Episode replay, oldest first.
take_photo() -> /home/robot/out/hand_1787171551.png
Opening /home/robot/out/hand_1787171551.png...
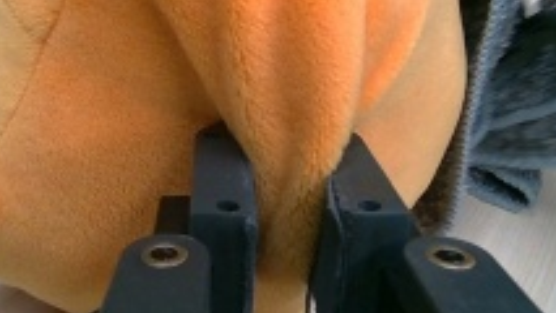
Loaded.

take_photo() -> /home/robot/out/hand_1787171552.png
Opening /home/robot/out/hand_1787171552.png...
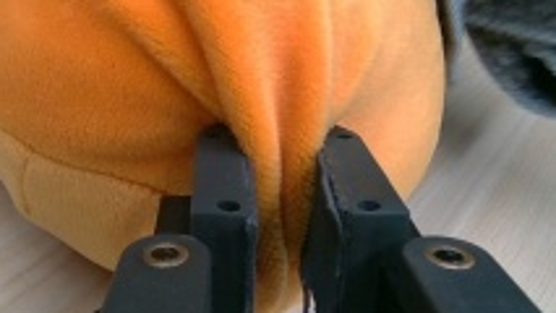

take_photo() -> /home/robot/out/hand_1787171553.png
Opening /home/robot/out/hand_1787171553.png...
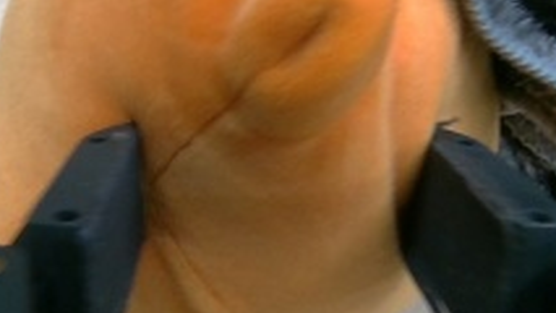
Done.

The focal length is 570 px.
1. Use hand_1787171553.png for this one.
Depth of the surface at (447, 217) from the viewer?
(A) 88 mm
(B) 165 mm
A
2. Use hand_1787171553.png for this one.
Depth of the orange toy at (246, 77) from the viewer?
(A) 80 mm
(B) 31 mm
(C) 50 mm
A
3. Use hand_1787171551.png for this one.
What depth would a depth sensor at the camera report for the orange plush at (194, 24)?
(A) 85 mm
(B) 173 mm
A
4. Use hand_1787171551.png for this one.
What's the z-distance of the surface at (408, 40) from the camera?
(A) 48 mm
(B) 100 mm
B
